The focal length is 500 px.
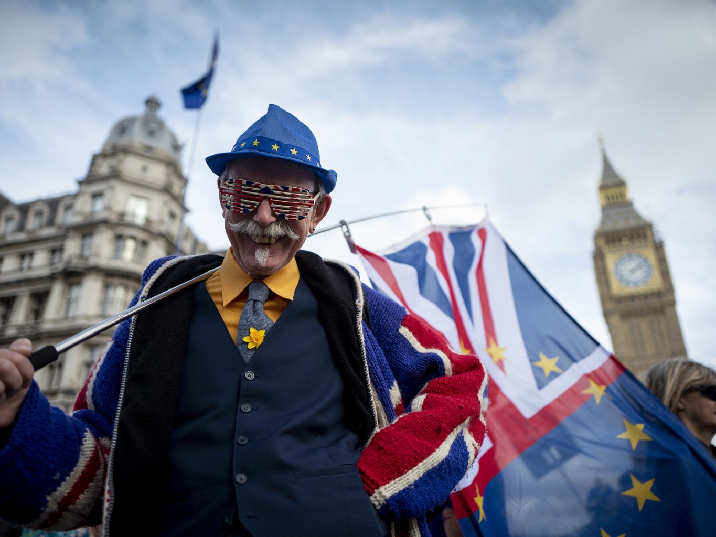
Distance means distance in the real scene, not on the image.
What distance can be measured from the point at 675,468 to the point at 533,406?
0.90 metres

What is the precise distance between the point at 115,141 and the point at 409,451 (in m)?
33.6

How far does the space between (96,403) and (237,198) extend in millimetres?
937

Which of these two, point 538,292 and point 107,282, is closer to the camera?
point 538,292

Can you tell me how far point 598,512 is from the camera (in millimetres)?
3126

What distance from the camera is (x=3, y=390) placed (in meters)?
1.26

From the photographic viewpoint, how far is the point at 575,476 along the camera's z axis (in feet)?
10.8

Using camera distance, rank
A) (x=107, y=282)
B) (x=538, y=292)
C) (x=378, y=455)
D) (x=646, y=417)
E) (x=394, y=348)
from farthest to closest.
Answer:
(x=107, y=282) → (x=538, y=292) → (x=646, y=417) → (x=394, y=348) → (x=378, y=455)

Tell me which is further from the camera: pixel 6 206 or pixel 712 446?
pixel 6 206

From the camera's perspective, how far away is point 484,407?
2.00 m

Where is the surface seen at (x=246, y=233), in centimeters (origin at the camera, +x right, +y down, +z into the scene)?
(-46, -14, 202)

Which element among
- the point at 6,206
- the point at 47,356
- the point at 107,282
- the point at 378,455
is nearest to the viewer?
the point at 47,356

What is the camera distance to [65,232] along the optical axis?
2798 cm

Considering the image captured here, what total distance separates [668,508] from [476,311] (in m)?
1.79

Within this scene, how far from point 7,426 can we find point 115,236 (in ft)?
92.6

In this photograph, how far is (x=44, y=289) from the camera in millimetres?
26908

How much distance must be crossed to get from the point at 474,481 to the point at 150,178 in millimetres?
29522

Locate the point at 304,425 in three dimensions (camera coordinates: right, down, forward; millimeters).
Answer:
(-188, 548, 1741)

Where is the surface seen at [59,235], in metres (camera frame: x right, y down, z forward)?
(-17.25, -1.89, 28.41)

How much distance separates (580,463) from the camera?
11.0 feet

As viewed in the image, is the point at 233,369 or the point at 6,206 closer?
the point at 233,369

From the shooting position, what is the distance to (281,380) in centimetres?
179

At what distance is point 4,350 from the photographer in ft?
4.27
